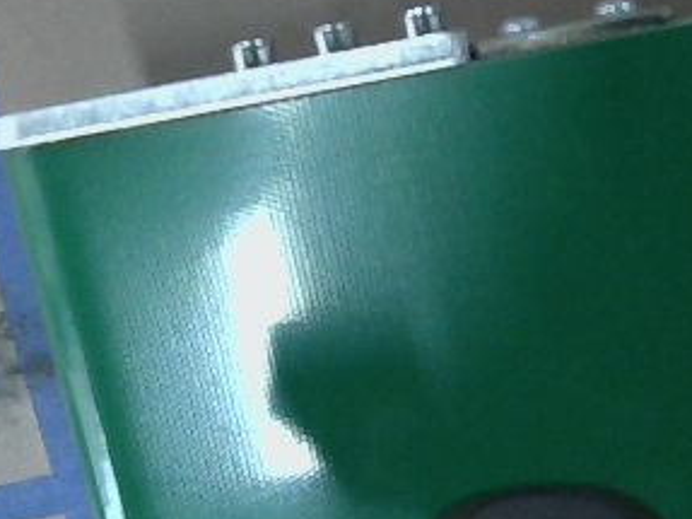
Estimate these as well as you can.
Input: I need to know: is the surface at (x=464, y=141) over 300 mm from the camera? Return a boolean.
Output: False
Input: I need to know: is the surface at (x=563, y=329) over 300 mm from the camera? Return a boolean.
Output: False
Input: I need to know: is the surface at (x=194, y=245) over 88 mm from the camera? Return a boolean.
Output: True
Input: I need to know: is the surface at (x=251, y=257) over 300 mm from the camera? Return a boolean.
Output: False
Input: I need to know: is the surface at (x=138, y=225) over 100 mm from the camera? Return a boolean.
Output: True
Input: I need to know: is the surface at (x=642, y=286) over 100 mm from the camera? Return a boolean.
Output: True
Input: From where this photo was taken, how far away is the surface at (x=440, y=442)? Reply in plain English.
Output: The depth is 189 mm.
